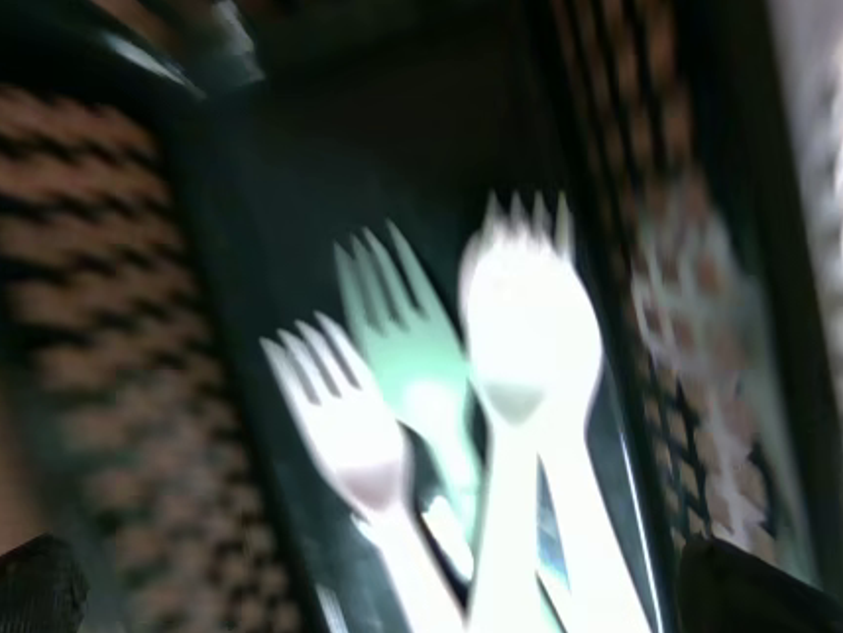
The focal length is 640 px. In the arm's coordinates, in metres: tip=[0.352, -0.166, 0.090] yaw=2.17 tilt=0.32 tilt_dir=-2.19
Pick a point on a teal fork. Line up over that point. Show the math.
Teal fork: pixel (403, 335)
Spot straight below the gripper: (404, 415)
Gap right in the image ≈ -0.001 m
Gap up in the image ≈ 0.024 m
Image right, in the arm's axes = (cos(yaw), sin(yaw)) = (cos(2.17), sin(2.17)) = (-0.564, 0.826)
Image up, in the arm's axes = (-sin(yaw), cos(yaw)) = (-0.826, -0.564)
Move = gap right × image right + gap up × image up = -0.001 × (-0.564, 0.826) + 0.024 × (-0.826, -0.564) = (-0.019, -0.014) m
Target = tip + move = (0.352, -0.166) + (-0.019, -0.014) = (0.333, -0.180) m
Distance to move = √((-0.019)² + (-0.014)²) = 0.024 m
Already lined up (within 0.02 m)? 0.024 ≥ 0.02, so no
